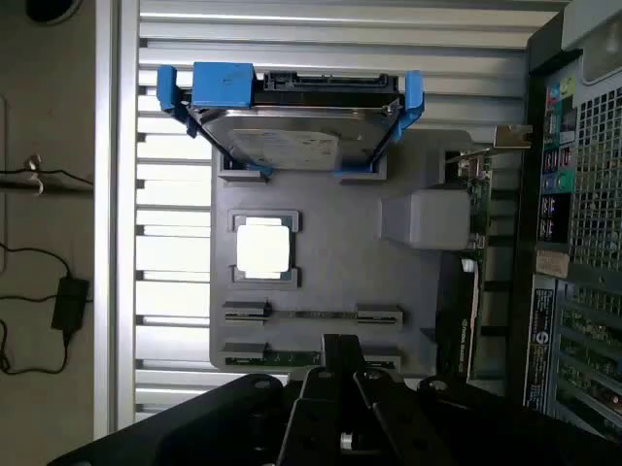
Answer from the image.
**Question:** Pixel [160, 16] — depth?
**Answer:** 33.1 centimetres

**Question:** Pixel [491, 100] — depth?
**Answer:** 32.3 centimetres

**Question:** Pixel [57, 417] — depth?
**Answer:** 127.9 centimetres

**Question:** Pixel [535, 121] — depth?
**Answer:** 30.2 centimetres

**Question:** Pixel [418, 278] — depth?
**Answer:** 32.1 centimetres

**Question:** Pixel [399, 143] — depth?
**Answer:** 31.8 centimetres

